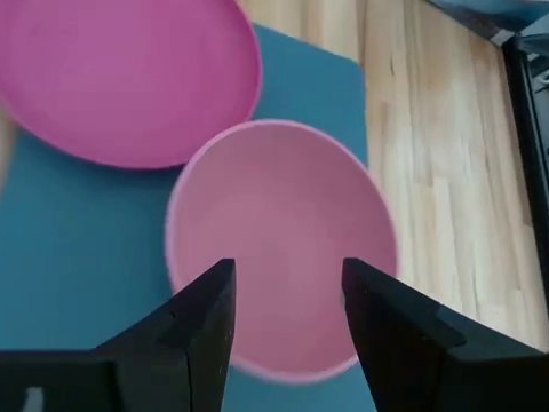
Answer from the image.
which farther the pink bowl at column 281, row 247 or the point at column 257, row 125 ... The pink bowl at column 281, row 247
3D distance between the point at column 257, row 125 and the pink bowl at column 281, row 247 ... 8.6 cm
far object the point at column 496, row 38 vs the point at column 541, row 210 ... The point at column 496, row 38
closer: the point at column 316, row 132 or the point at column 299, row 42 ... The point at column 316, row 132
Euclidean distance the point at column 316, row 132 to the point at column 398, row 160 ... 16.4 cm
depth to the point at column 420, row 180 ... 38.4 cm
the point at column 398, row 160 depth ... 37.8 cm
